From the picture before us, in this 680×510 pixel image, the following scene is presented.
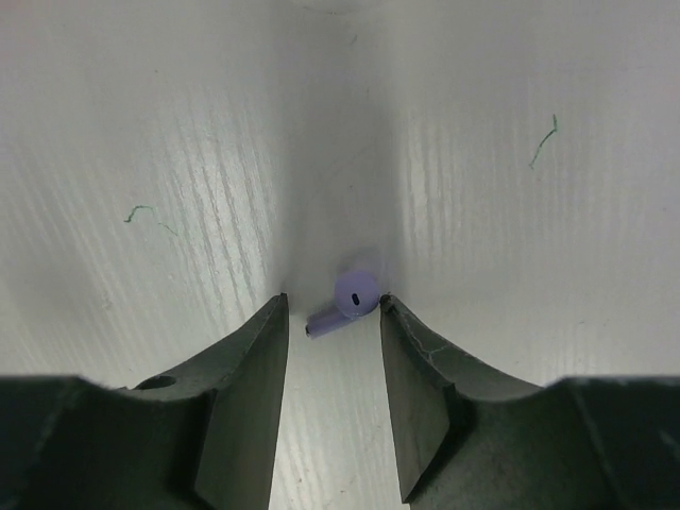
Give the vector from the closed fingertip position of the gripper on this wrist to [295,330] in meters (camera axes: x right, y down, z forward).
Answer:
(-0.015, 0.011, 0.006)

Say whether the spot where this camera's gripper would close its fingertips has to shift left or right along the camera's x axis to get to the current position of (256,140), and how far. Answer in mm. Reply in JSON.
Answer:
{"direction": "left", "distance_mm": 24}

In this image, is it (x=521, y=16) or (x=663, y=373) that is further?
(x=663, y=373)

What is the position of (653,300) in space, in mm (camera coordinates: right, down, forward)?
(117, 16, 152)

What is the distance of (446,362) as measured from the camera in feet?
0.284

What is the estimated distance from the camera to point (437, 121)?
12.7 cm

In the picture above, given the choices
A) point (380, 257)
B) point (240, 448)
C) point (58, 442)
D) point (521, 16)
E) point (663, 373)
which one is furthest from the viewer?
point (663, 373)

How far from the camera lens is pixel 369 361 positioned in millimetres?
162

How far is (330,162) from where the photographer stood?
0.433 feet

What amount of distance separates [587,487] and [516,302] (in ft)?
0.417

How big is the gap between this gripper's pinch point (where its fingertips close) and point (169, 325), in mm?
63

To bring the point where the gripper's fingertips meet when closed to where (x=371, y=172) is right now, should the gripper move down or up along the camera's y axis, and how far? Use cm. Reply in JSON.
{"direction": "up", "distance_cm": 4.4}

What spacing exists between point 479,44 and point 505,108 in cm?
2.0

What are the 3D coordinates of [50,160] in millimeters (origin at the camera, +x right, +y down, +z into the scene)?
(-92, -30, 131)

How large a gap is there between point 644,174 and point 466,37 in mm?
74

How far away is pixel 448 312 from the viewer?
154 millimetres

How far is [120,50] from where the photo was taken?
0.119 meters

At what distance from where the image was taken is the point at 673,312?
0.507ft

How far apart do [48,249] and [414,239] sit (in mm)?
127

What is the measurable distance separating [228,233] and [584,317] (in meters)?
0.134

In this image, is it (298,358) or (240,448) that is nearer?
(240,448)

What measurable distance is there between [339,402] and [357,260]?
0.207ft

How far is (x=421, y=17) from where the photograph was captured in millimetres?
116

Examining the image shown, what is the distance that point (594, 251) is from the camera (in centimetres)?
14.4

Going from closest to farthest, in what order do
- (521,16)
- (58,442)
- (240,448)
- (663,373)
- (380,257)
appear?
(58,442)
(240,448)
(521,16)
(380,257)
(663,373)

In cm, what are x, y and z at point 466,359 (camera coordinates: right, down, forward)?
(2.7, 2.2, 8.9)
